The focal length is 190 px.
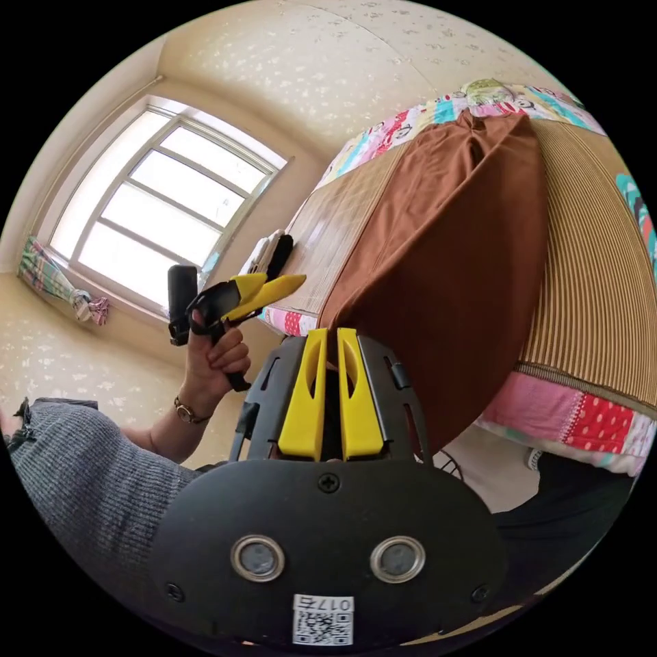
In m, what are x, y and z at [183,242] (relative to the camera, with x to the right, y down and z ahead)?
(-1.262, -0.797, 1.259)

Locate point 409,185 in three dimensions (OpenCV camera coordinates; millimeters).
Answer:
(214, -388, 378)

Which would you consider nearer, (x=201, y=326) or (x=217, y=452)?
(x=201, y=326)

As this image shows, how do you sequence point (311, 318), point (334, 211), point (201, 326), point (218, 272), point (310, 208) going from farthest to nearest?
point (218, 272), point (310, 208), point (334, 211), point (311, 318), point (201, 326)

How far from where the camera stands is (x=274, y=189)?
1354 mm

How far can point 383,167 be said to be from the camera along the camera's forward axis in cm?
52.8

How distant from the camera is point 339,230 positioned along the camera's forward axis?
559 millimetres

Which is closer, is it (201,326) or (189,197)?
(201,326)

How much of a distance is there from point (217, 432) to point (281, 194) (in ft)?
6.089

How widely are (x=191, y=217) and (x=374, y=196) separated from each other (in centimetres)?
164.7

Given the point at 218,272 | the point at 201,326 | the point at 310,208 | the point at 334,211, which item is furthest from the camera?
the point at 218,272

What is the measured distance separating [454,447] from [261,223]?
1922 millimetres

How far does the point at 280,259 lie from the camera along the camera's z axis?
846 mm

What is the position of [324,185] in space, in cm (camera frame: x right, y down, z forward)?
(-2.2, -91.1, 96.2)

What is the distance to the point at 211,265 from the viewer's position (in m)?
1.323

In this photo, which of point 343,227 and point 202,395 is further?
point 343,227

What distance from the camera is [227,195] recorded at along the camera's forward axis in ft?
4.416

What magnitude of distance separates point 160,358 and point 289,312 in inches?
57.59

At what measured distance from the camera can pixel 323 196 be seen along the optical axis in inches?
34.06

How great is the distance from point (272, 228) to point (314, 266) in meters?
1.186

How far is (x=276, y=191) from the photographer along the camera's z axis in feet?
4.488

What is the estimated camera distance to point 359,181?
2.033ft

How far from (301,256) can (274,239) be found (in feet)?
0.674
